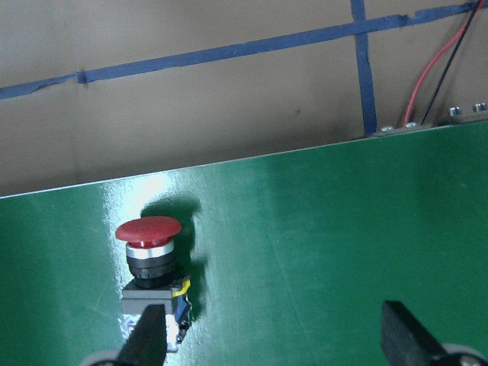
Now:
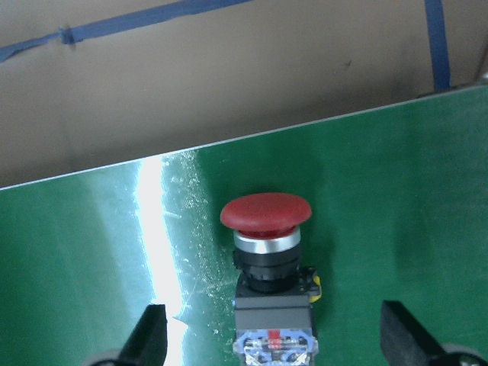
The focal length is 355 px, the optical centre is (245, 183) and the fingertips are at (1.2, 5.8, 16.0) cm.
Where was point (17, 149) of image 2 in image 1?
[35, 163]
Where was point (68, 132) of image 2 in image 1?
[76, 152]
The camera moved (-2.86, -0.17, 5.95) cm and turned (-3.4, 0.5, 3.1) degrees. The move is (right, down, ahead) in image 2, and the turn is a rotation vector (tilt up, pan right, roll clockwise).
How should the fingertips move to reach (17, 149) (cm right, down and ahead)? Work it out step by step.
Same point in image 1: (35, 163)
Lens distortion: small, but the parallax is too slight for a reliable depth
Depth by eye ≈ 25.8 cm
Right of the camera = (x - centre x) × depth / focal length = (17 - 245) × 25.8 / 355 = -16.6 cm
Down from the camera = (y - centre y) × depth / focal length = (149 - 183) × 25.8 / 355 = -2.5 cm
Offset = (right, down, depth) - fingertips = (-16.6, -2.5, 25.8) - (1.2, 5.8, 16.0) = (-17.8, -8.3, 9.8) cm
Between the fingers? no
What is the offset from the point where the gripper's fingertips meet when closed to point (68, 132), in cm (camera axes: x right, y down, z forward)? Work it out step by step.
Same point in image 1: (76, 152)
Lens distortion: small
With the camera's turn undone = (76, 152) rotated by (3.4, -0.5, -3.1) degrees = (69, 140)
Disparity in y = 140 - 132 = 8 px, too small to triangulate
Depth by eye ≈ 25.2 cm
Right of the camera = (x - centre x) × depth / focal length = (68 - 245) × 25.2 / 355 = -12.6 cm
Down from the camera = (y - centre y) × depth / focal length = (132 - 183) × 25.2 / 355 = -3.6 cm
Offset = (right, down, depth) - fingertips = (-12.6, -3.6, 25.2) - (1.2, 5.8, 16.0) = (-13.8, -9.4, 9.2) cm
Between the fingers? no
